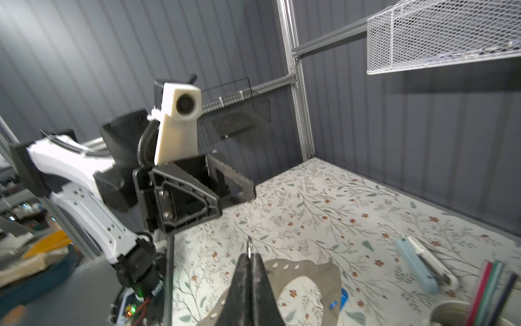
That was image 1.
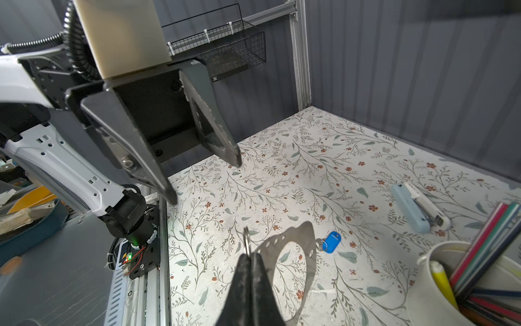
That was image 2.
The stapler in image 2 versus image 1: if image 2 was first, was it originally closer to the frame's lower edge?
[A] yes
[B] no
[B] no
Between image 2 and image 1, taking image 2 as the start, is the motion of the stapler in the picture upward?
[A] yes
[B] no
[B] no
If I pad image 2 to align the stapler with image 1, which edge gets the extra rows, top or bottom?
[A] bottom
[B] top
[B] top
